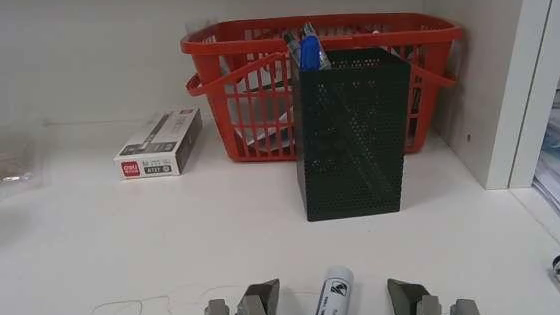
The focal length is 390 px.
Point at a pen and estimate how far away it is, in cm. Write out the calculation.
Location: (331, 295)
Opposite edges: (320, 294), (349, 301)
Apparent span = sqrt((349 - 320)^2 + (301 - 294)^2) = 30 px
Physical span: about 1.6 cm
Depth = focal length * physical span / apparent span = 390 * 1.6 / 30 = 20.8 cm
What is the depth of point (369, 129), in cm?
26.3
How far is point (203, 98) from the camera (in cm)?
50.9
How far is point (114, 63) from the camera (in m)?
0.489
